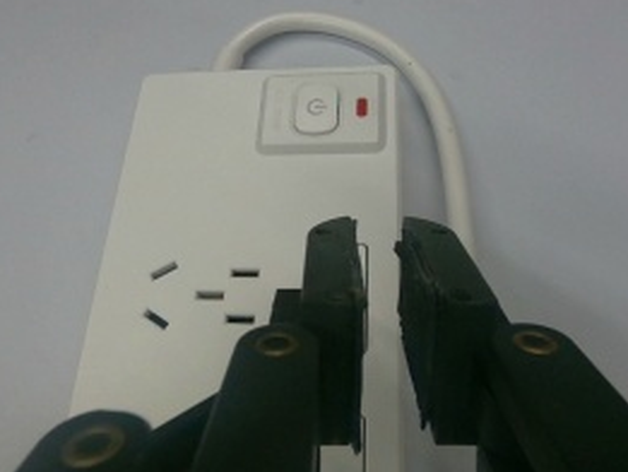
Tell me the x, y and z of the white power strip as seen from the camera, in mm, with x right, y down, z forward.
(-20, -23, 157)
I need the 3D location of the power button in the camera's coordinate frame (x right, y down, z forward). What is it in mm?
(-4, -35, 158)
